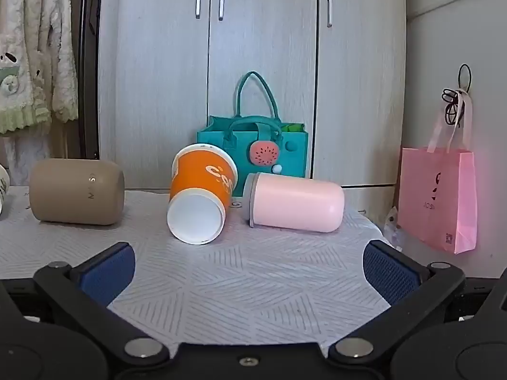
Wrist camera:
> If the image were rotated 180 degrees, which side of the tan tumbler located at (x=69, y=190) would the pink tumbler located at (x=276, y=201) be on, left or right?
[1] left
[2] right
[1] left
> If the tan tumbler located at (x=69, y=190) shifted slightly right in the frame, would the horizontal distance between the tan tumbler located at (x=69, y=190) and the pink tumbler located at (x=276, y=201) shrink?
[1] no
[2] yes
[2] yes
